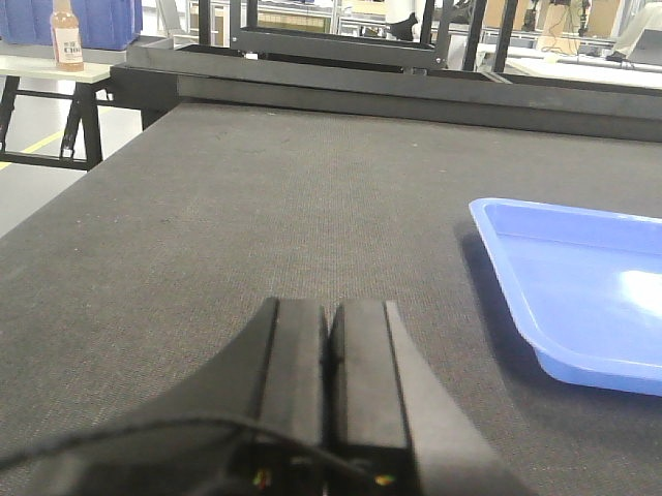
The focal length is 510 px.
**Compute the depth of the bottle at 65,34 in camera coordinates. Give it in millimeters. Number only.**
1091

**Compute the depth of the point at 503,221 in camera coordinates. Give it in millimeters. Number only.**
509

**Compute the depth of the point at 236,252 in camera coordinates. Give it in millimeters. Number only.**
436

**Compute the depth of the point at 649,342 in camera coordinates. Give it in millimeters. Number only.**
367

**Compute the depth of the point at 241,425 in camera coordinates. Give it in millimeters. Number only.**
67

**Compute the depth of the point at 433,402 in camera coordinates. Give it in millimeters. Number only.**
81

